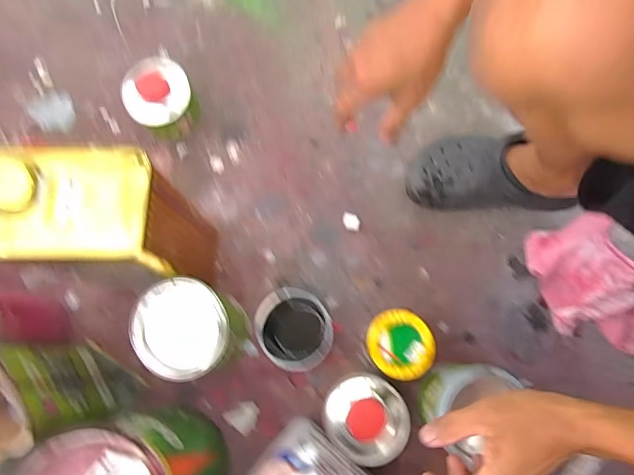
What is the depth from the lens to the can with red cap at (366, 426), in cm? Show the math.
Opposite edges: (366, 373), (366, 468)
Physical size across the line of sight ≈ 12.4 cm
Size in the image = 468 - 373 = 95 px
Focal length ≈ 430 px
Distance from the camera = focal length * physical size / size in the image = 430 * 12.4 / 95 = 56.1 cm
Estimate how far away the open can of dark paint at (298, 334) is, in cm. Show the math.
Opposite edges: (292, 286), (292, 372)
Physical size across the line of sight ≈ 11.6 cm
Size in the image = 372 - 286 = 86 px
Distance from the camera = focal length * physical size / size in the image = 430 * 11.6 / 86 = 58.0 cm
